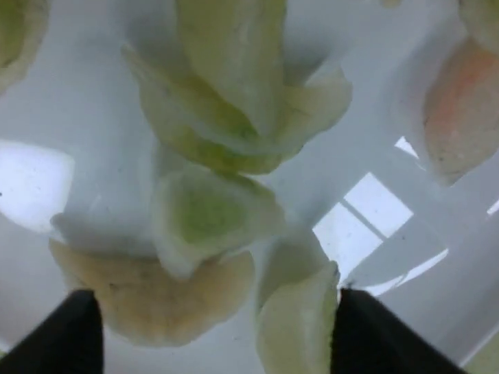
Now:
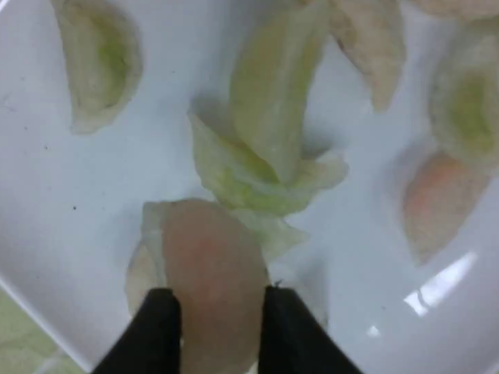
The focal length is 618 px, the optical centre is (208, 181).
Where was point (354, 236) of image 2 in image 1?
[364, 164]
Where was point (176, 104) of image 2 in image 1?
[107, 39]
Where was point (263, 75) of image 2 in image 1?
out of view
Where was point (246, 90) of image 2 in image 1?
[199, 9]
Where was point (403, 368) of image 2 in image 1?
[432, 299]
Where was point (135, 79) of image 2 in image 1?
[40, 14]
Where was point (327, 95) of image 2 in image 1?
out of view
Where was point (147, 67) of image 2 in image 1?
out of view
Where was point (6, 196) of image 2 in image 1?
out of view
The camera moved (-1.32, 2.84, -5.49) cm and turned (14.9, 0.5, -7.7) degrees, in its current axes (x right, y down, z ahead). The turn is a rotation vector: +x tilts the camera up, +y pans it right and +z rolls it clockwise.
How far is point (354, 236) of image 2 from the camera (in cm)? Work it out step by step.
In image 1: (364, 164)
Lens distortion: small
With the camera's turn undone = (364, 164) rotated by (-14.9, -0.5, 7.7) degrees = (353, 348)
Disparity in y = 348 - 236 = 112 px
Pixels from centre = 348 - 181 = 167 px
Depth = (focal length * move down - pixels from centre * move ahead) / disparity = (618 * 2.84 - 167 * (-5.49)) / 112 = (1755.12 - (-916.83)) / 112 = 2671.95 / 112 = 23.9 cm
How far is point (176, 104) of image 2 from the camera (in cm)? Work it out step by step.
In image 1: (107, 39)
Lens distortion: small
With the camera's turn undone = (107, 39) rotated by (-14.9, -0.5, 7.7) degrees = (113, 189)
Disparity in y = 189 - 104 = 85 px
Pixels from centre = 189 - 181 = 8 px
Depth = (focal length * move down - pixels from centre * move ahead) / disparity = (618 * 2.84 - 8 * (-5.49)) / 85 = (1755.12 - (-43.92)) / 85 = 1799.04 / 85 = 21.2 cm
